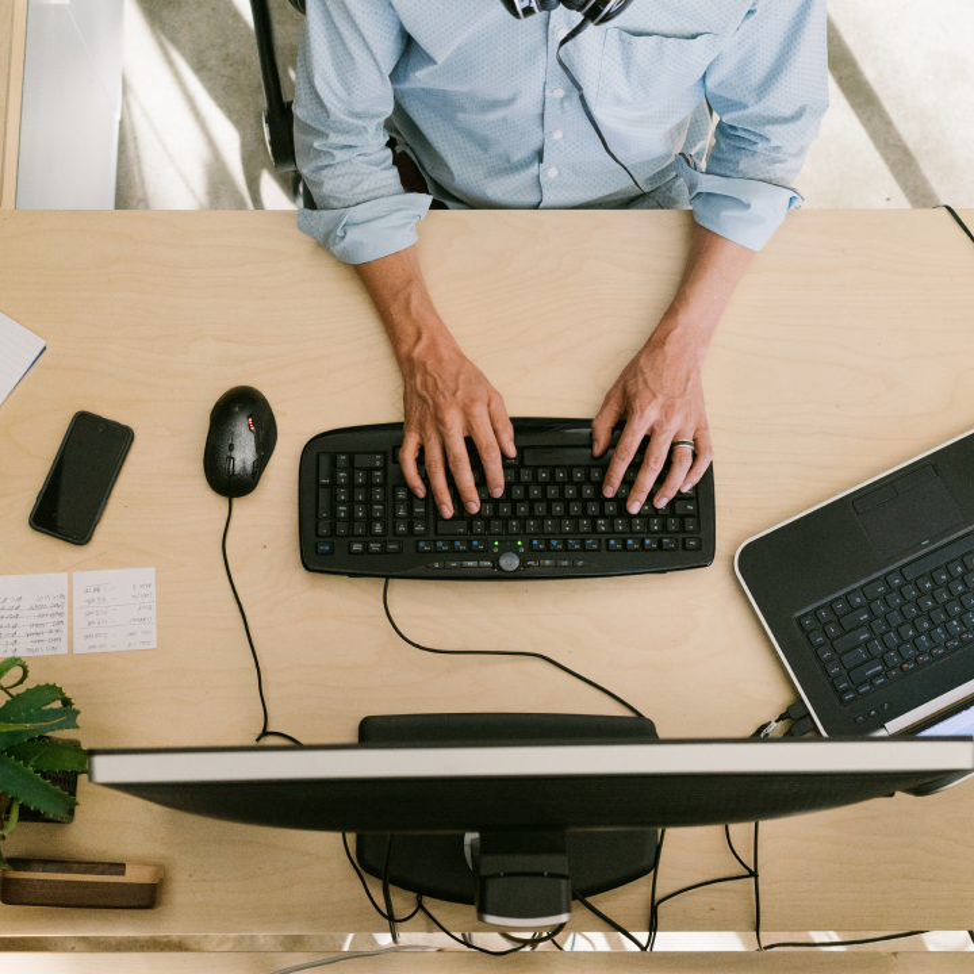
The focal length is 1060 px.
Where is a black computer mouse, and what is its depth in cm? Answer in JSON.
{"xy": [238, 441], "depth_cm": 114.8}
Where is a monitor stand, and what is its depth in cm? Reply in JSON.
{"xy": [453, 850], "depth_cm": 103.7}
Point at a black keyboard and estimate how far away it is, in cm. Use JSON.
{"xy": [502, 525], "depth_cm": 113.0}
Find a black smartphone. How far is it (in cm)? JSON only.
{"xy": [81, 478], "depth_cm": 115.3}
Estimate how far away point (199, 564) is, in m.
1.138
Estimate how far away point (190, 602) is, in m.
1.127
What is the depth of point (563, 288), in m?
1.225
